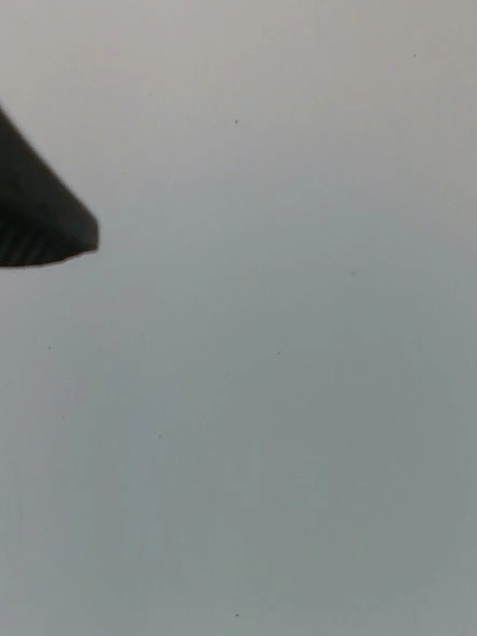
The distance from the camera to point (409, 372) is 41 centimetres.
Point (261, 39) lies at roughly 38 centimetres from the camera.
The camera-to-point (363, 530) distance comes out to 38 centimetres.
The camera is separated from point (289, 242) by 37 centimetres.
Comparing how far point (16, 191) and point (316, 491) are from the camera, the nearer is point (16, 191).
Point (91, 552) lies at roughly 28 centimetres from the camera.
